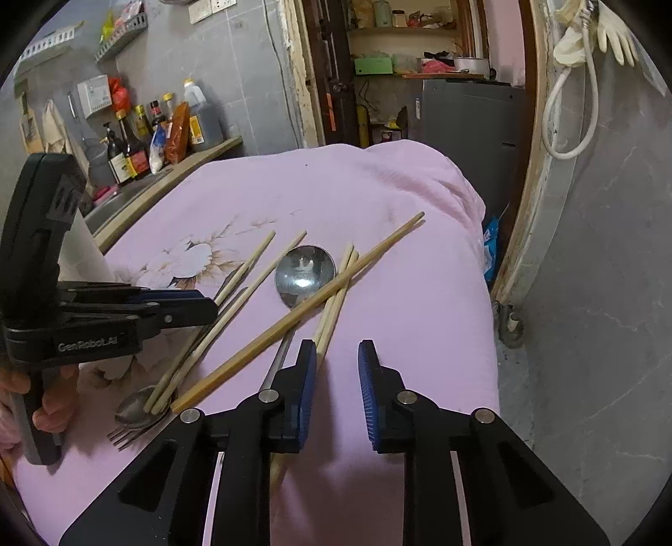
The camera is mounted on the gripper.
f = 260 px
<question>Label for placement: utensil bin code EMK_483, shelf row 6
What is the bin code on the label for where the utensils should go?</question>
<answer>EMK_483</answer>
<question>Looking at this photo, is the oil jug at [202, 117] or the spoon at [305, 273] farther from where the picture was taken?</question>
<answer>oil jug</answer>
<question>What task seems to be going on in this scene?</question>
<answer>Sorting or picking up utensils</answer>
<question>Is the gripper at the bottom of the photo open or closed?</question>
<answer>The gripper is open.</answer>
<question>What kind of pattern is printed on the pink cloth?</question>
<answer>A floral pattern</answer>
<question>Estimate the distance between the camera and the open wooden doorway at [318, 84]. Give it in centimetres. Leave out the unit.</question>
<answer>61.6</answer>
